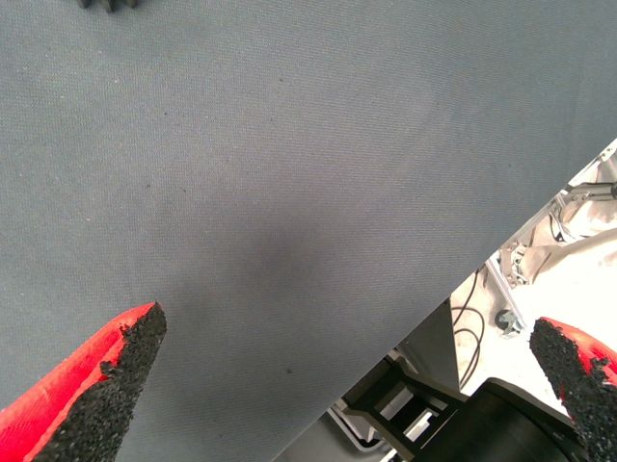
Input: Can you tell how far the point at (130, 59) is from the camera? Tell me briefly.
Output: 13.7 cm, roughly.
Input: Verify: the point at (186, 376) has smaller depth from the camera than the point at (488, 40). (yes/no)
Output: yes
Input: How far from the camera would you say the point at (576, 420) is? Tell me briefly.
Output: Somewhere near 8.0 cm.
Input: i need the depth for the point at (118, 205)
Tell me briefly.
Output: Looks like 13.8 cm.
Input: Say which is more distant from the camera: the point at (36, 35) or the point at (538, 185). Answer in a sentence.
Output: The point at (538, 185) is farther.
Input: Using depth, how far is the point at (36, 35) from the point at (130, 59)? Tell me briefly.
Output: About 2.9 cm.
